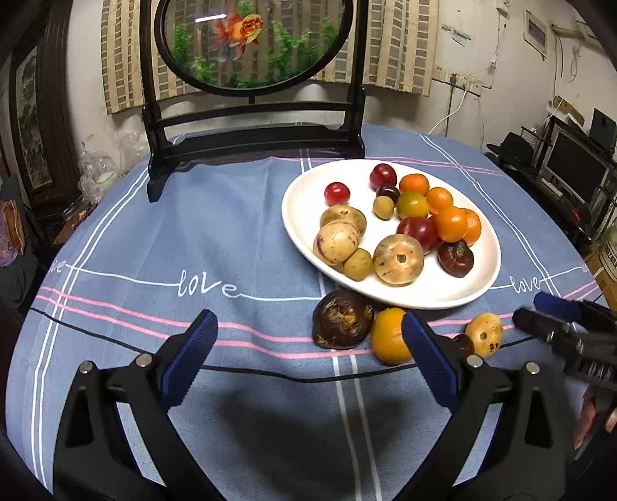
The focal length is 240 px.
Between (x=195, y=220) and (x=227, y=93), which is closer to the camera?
(x=195, y=220)

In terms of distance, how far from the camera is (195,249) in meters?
0.222

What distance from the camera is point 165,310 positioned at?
0.573 ft

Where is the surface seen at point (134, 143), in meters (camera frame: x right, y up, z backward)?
(-0.854, 0.496, -0.853)

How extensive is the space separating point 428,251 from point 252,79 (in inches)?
13.26

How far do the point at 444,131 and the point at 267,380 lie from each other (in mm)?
1245

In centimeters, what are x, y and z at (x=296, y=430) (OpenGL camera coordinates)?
(-0.8, -12.0, -11.9)

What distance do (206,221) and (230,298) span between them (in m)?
0.119

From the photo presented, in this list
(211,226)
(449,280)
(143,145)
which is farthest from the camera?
(143,145)

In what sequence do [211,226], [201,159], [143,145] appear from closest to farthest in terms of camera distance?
[211,226] < [201,159] < [143,145]

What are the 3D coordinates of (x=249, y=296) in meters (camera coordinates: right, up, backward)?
(-0.051, -0.045, -0.197)

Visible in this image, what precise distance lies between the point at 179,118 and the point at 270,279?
11.96 inches

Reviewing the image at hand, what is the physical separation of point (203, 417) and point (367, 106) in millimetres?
1119

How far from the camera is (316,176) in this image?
0.299 meters

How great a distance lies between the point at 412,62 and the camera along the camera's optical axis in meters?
0.665

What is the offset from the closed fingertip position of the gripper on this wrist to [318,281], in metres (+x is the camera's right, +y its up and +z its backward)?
(0.009, 0.001, -0.080)

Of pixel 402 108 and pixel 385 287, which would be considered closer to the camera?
pixel 385 287

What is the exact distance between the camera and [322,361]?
0.518 ft

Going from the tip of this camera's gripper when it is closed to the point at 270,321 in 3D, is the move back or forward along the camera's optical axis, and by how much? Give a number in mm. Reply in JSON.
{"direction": "forward", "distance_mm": 51}

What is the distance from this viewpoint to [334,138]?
37.7 cm

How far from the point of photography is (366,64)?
72.4cm

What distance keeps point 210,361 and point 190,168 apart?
338mm

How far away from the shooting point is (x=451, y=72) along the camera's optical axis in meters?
0.745

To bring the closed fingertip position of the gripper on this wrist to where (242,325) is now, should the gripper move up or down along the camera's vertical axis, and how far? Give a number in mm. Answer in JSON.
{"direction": "down", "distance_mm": 26}

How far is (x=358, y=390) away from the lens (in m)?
0.142

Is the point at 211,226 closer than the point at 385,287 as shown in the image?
No

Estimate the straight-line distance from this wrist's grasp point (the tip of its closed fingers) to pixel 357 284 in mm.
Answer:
50
